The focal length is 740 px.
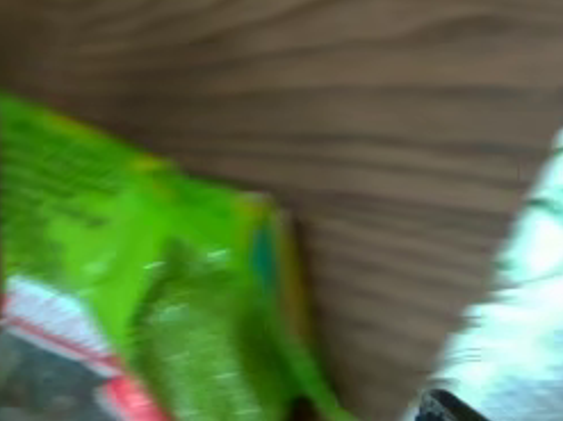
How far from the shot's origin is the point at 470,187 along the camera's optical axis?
0.198 meters

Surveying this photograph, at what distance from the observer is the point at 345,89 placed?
223mm

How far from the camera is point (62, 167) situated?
0.204 metres

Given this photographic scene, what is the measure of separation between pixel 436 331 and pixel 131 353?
0.251 ft

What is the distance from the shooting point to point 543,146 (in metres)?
0.191

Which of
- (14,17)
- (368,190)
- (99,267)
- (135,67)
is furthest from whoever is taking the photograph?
(14,17)

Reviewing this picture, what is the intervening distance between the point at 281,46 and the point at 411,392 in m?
0.112

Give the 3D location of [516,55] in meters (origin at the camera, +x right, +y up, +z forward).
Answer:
(0.060, 0.041, 0.199)

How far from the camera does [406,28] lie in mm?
217

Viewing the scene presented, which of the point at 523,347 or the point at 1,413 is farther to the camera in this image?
the point at 1,413

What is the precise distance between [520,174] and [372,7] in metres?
0.069

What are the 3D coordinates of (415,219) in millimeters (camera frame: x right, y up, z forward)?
(35, -2, 203)

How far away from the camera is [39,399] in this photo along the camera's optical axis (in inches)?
8.24

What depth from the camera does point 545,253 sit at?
6.61 inches

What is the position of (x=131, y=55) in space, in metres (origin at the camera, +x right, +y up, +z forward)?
(-0.057, 0.059, 0.273)

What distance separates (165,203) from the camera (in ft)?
0.618

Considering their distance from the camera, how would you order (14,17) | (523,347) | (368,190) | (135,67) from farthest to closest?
1. (14,17)
2. (135,67)
3. (368,190)
4. (523,347)

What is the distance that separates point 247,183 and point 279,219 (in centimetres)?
3.6

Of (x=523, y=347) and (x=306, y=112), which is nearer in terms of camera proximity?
(x=523, y=347)

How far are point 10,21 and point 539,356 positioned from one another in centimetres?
26.3

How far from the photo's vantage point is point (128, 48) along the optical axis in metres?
0.275

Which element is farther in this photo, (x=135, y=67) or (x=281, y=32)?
(x=135, y=67)

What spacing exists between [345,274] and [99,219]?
0.227 ft
